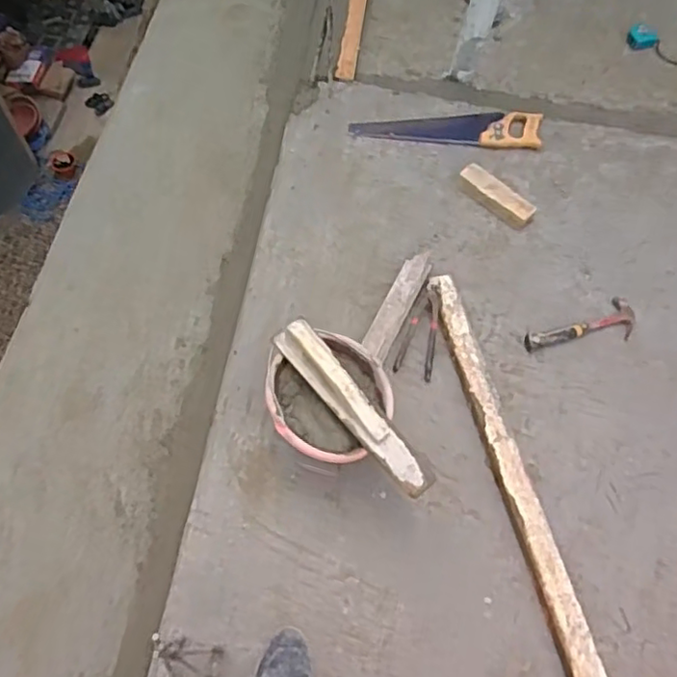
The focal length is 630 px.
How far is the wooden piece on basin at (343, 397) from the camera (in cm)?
115.9
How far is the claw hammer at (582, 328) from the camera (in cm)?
145.1
